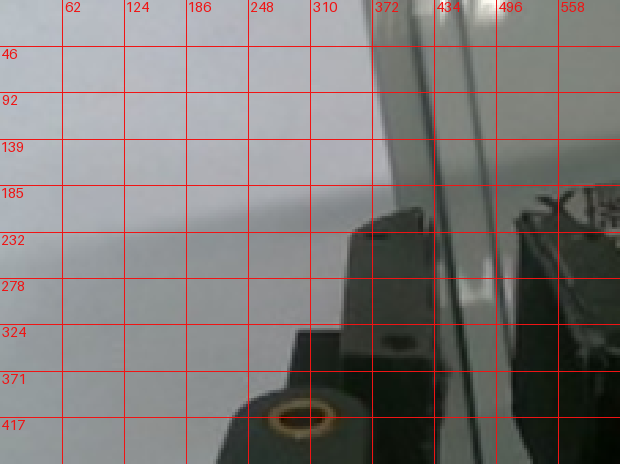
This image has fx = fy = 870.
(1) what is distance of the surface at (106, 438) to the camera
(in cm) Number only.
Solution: 14.7
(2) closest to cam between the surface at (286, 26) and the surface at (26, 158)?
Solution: surface at (26, 158)
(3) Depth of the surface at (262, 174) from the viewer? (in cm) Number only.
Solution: 19.1
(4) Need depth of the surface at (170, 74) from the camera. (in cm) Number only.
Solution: 20.7
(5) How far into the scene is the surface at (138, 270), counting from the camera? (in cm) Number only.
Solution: 17.1
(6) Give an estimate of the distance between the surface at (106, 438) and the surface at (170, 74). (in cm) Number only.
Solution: 9.3
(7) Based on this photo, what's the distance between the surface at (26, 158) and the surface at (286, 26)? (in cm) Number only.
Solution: 7.6
